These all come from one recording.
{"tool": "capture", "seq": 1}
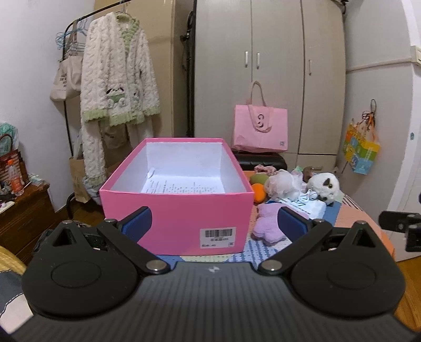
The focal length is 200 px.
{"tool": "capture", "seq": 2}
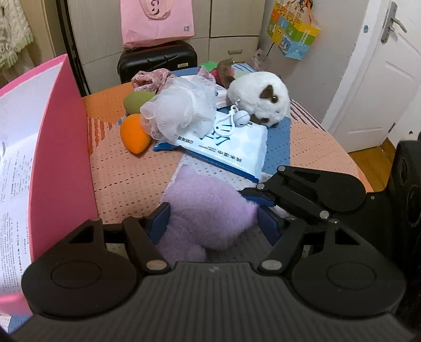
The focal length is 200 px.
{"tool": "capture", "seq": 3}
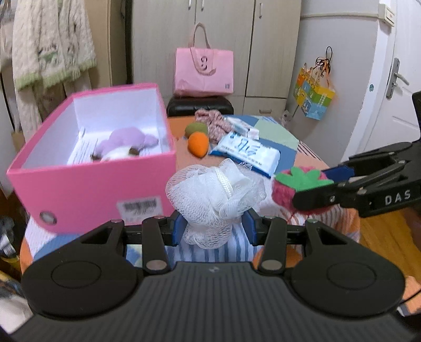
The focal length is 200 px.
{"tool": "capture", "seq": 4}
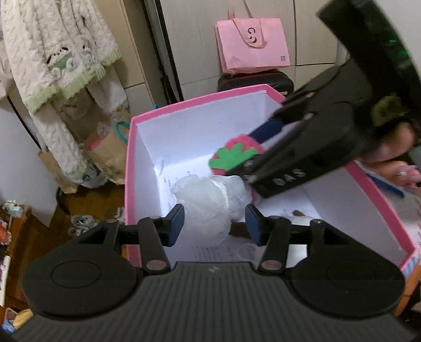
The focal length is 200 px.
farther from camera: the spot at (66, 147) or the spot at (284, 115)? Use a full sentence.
Given the spot at (66, 147) and the spot at (284, 115), the farther one from the lens is the spot at (66, 147).
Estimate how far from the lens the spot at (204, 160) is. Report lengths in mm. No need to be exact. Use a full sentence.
In this image, the depth of the spot at (204, 160) is roughly 326 millimetres.
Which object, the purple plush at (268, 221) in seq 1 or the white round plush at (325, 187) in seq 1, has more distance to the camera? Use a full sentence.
Between the white round plush at (325, 187) in seq 1 and the purple plush at (268, 221) in seq 1, the one that lies farther from the camera is the white round plush.
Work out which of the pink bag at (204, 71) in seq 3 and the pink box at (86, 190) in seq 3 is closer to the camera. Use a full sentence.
Looking at the pink bag at (204, 71) in seq 3 and the pink box at (86, 190) in seq 3, the camera sits closer to the pink box.
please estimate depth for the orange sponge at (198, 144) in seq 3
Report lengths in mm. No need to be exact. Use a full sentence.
The distance between the lens and the orange sponge at (198, 144) in seq 3 is 363 millimetres.
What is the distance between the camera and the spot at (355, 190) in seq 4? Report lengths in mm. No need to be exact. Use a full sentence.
The image puts the spot at (355, 190) in seq 4 at a depth of 151 millimetres.
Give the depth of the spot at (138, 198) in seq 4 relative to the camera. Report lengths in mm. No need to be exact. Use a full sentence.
Relative to the camera, the spot at (138, 198) in seq 4 sits at a depth of 186 millimetres.
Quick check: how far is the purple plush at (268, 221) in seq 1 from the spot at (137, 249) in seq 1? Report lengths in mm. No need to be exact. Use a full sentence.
The vector from the purple plush at (268, 221) in seq 1 to the spot at (137, 249) in seq 1 has a length of 293 millimetres.
